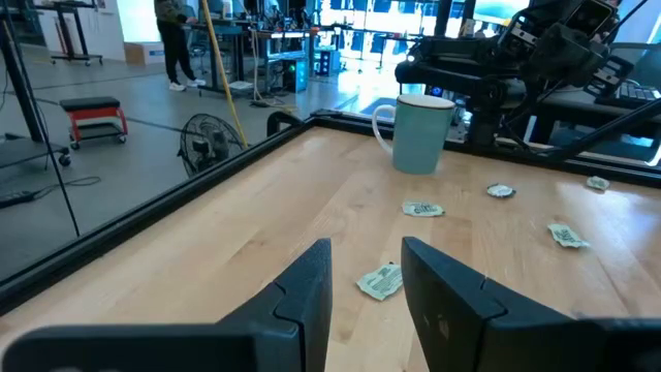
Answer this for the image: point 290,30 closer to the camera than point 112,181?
No.

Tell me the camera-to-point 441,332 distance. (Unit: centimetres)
~8 centimeters.

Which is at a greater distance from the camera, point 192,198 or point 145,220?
Point 192,198.

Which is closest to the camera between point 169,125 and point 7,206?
Point 7,206.

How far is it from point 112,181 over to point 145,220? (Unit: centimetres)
~234 centimeters.

